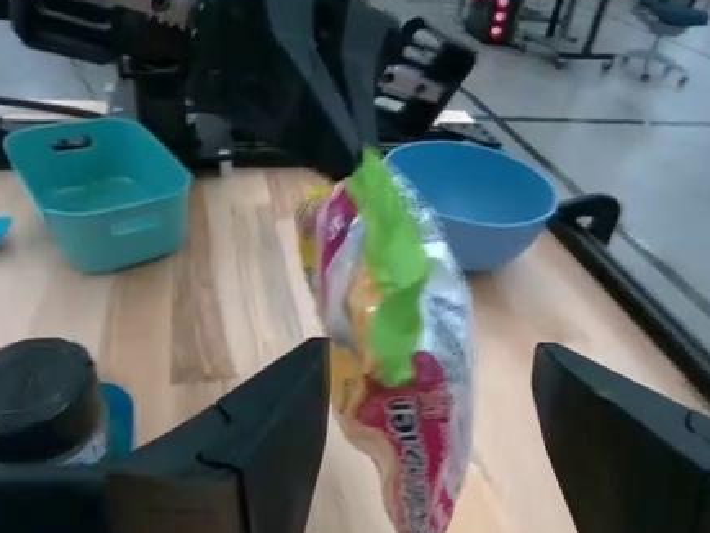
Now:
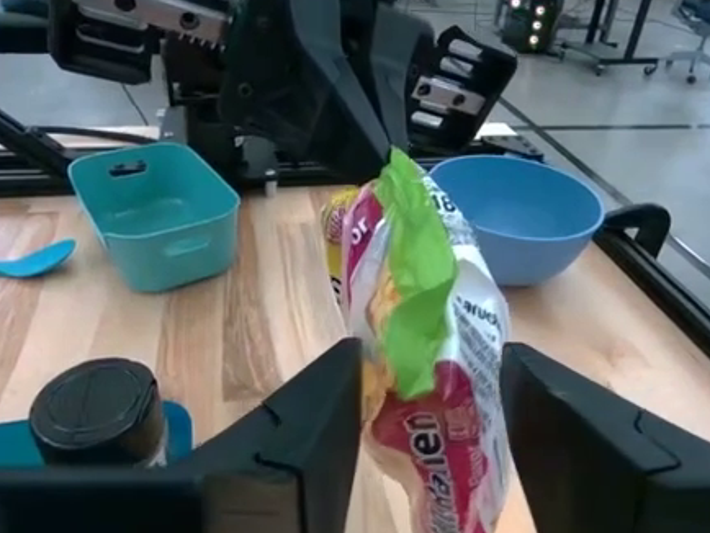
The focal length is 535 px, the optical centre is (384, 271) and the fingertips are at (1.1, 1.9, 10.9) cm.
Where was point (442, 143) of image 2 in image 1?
[402, 128]
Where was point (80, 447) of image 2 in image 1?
[9, 430]
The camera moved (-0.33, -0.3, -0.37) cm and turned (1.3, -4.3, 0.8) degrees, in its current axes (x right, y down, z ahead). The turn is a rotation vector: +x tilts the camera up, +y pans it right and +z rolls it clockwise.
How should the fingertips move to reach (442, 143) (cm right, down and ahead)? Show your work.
Match in image 1: (402, 128)
Lens distortion: small
Corrected for the turn = (402, 128) rotated by (-1.3, 4.3, -0.8) degrees = (440, 140)
Parallax in y = 140 − 143 = -3 px, too small to triangulate
Depth ≈ 26.6 cm
Right of the camera = (x − centre x) × depth ÷ focal length = (442 − 384) × 26.6 ÷ 535 = 2.9 cm
Down from the camera = (y − centre y) × depth ÷ focal length = (143 − 271) × 26.6 ÷ 535 = -6.4 cm
Offset = (right, down, depth) − fingertips = (2.9, -6.4, 26.6) − (1.1, 1.9, 10.9) = (1.8, -8.3, 15.7) cm
Between the fingers? no
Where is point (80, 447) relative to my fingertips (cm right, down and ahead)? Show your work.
Match in image 1: (9, 430)
Lens distortion: small, but there's too little parallax to triangulate reliably
Depth ≈ 18.5 cm
Right of the camera = (x − centre x) × depth ÷ focal length = (80 − 384) × 18.5 ÷ 535 = -10.5 cm
Down from the camera = (y − centre y) × depth ÷ focal length = (447 − 271) × 18.5 ÷ 535 = 6.1 cm
Offset = (right, down, depth) − fingertips = (-10.5, 6.1, 18.5) − (1.1, 1.9, 10.9) = (-11.6, 4.2, 7.6) cm
Between the fingers? no
